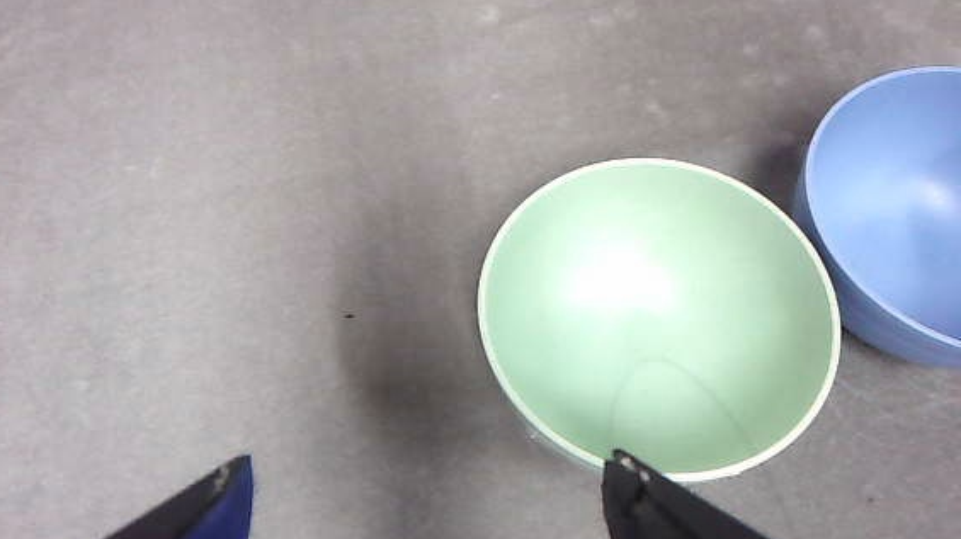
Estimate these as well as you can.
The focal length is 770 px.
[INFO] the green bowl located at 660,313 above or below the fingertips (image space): Above.
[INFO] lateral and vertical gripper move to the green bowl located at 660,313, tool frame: Right: 11.9 centimetres; down: 6.4 centimetres.
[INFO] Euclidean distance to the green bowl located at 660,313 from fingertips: 29.3 centimetres.
